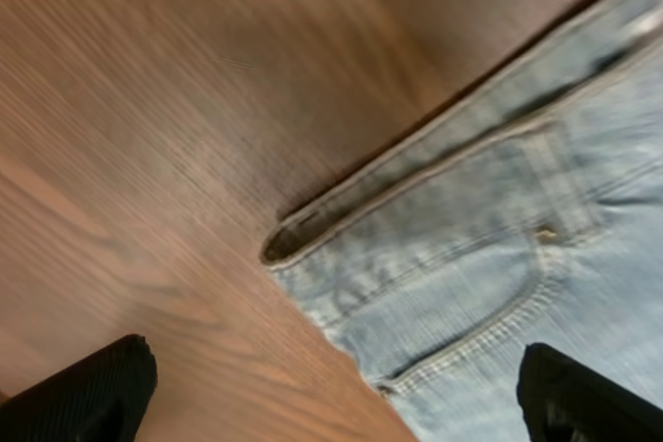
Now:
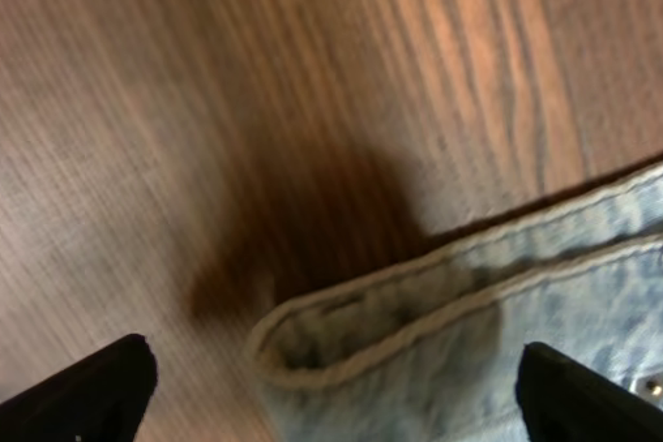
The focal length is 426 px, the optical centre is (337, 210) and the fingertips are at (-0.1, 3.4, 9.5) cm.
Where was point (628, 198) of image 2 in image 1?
[482, 103]
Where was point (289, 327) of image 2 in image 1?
[285, 236]
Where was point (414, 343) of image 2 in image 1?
[335, 235]
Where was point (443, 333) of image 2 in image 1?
[354, 225]
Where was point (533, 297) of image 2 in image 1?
[419, 191]
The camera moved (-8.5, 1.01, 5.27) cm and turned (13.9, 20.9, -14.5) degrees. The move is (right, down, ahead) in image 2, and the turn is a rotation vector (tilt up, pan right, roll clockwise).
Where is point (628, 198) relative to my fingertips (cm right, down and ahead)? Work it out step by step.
In image 1: (482, 103)
Lens distortion: small
With the camera's turn undone = (482, 103) rotated by (-13.9, -20.9, 14.5) degrees = (328, 229)
Shift in x = 328 - 628 = -300 px
Pixels from centre = 328 - 337 = -9 px
Depth = (focal length * move right - pixels from centre * move ahead) / shift = (426 * (-8.5) - (-9) * 5.27) / (-300) = (-3621 - (-47.43)) / (-300) = -3573.57 / (-300) = 11.9 cm
Right of the camera = (x - centre x) * depth / focal length = (628 - 337) * 11.9 / 426 = 8.1 cm
Down from the camera = (y - centre y) * depth / focal length = (198 - 210) * 11.9 / 426 = -0.3 cm
Offset = (right, down, depth) - fingertips = (8.1, -0.3, 11.9) - (-0.1, 3.4, 9.5) = (8.2, -3.7, 2.4) cm
Is that point where the fingertips would close? no
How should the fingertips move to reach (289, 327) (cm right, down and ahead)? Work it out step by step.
In image 1: (285, 236)
Lens distortion: small
With the camera's turn undone = (285, 236) rotated by (-13.9, -20.9, 14.5) degrees = (86, 315)
Shift in x = 86 - 289 = -203 px
Pixels from centre = 86 - 337 = -251 px
Depth = (focal length * move right - pixels from centre * move ahead) / shift = (426 * (-8.5) - (-251) * 5.27) / (-203) = (-3621 - (-1322.77)) / (-203) = -2298.23 / (-203) = 11.3 cm
Right of the camera = (x - centre x) * depth / focal length = (289 - 337) * 11.3 / 426 = -1.3 cm
Down from the camera = (y - centre y) * depth / focal length = (327 - 210) * 11.3 / 426 = 3.1 cm
Offset = (right, down, depth) - fingertips = (-1.3, 3.1, 11.3) - (-0.1, 3.4, 9.5) = (-1.2, -0.3, 1.8) cm
Is that point where the fingertips would close? no
